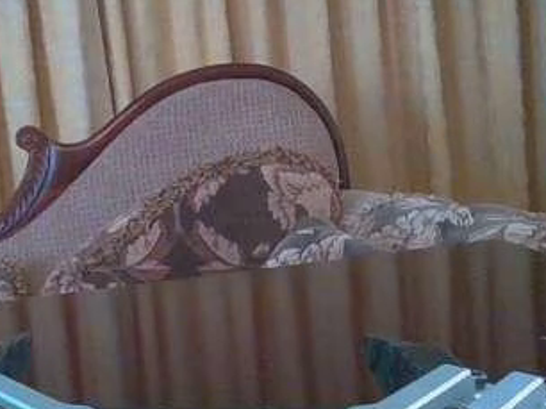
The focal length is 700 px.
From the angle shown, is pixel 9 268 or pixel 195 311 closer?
pixel 195 311

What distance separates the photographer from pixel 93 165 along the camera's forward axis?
1.73 m

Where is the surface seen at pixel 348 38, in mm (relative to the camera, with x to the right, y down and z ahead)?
(252, -569, 2439)

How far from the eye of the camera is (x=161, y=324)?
19.51 inches

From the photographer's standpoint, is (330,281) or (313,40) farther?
(313,40)

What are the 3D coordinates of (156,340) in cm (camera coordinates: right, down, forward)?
(-7.7, 8.9, 45.7)

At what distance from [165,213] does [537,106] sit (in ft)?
5.39

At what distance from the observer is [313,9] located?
239.2 cm

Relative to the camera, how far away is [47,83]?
7.044 feet

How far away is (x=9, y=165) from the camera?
2.15 metres

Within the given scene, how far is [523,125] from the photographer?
102.91 inches

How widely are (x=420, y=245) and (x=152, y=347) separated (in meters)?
0.86

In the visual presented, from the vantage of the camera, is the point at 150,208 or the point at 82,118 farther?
the point at 82,118

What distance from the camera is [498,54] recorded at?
8.504 feet

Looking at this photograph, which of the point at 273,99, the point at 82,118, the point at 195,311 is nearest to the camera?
the point at 195,311

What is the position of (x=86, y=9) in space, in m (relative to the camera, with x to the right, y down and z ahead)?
(-0.593, -0.623, 2.154)

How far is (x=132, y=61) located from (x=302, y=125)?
737mm

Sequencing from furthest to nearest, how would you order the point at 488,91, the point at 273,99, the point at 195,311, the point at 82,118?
1. the point at 488,91
2. the point at 82,118
3. the point at 273,99
4. the point at 195,311

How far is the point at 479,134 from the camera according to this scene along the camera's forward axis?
8.599ft

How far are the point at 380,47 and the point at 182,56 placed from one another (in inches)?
26.95

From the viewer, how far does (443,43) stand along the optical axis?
250.5cm

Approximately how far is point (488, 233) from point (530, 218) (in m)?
0.09

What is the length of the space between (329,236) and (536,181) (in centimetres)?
166.6
